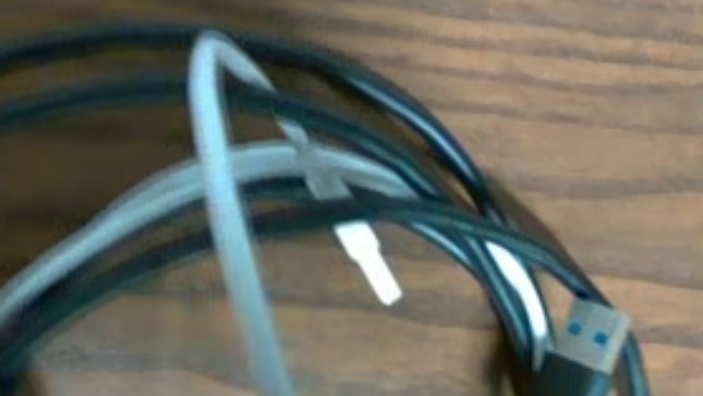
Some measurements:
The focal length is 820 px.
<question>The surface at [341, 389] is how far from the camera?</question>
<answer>6.5in</answer>
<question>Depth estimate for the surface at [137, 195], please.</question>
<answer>5.7in</answer>
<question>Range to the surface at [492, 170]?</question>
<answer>7.3in</answer>
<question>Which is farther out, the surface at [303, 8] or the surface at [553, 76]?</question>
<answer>the surface at [553, 76]</answer>
